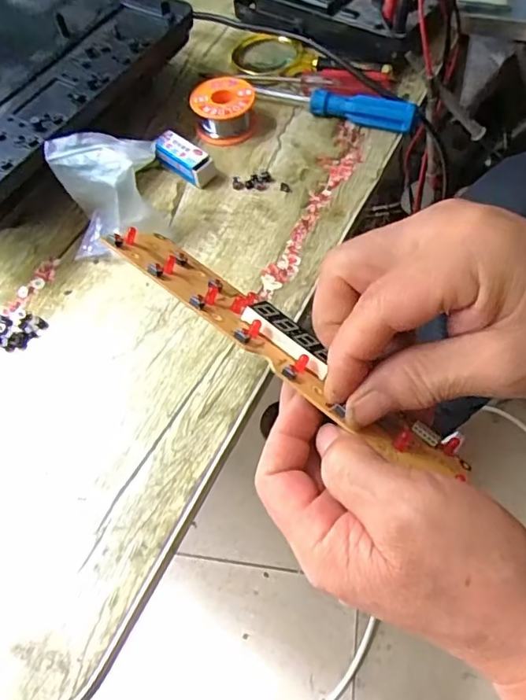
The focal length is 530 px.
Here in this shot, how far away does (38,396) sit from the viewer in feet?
1.158

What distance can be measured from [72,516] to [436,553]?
214 millimetres

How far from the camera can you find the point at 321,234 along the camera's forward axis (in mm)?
404

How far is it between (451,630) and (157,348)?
0.246m

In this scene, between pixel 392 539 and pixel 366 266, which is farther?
pixel 366 266

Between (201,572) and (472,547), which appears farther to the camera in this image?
(201,572)

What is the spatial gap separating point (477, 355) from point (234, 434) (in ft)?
0.561

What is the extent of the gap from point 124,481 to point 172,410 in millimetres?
52

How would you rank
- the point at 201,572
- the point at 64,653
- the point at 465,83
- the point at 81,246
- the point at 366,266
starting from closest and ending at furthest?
1. the point at 366,266
2. the point at 64,653
3. the point at 81,246
4. the point at 201,572
5. the point at 465,83

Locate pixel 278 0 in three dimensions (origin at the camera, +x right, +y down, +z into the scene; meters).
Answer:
(0.015, -0.336, 0.511)

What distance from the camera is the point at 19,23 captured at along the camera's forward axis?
1.535 ft

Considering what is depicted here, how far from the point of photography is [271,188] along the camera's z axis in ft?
1.420

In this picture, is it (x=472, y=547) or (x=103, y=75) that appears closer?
(x=472, y=547)

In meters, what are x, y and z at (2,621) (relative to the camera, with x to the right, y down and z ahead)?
(-0.139, 0.145, 0.284)

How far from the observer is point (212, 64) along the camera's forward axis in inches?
20.75

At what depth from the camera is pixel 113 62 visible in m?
0.443

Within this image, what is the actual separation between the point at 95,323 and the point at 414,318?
0.822ft

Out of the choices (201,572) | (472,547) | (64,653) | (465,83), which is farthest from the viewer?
(465,83)

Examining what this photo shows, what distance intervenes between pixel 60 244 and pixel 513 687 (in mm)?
392

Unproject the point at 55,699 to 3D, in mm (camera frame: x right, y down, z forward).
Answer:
(-103, 174, 264)

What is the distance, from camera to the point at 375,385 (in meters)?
0.220

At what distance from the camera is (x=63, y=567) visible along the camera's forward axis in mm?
295

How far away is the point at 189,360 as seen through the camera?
0.356m
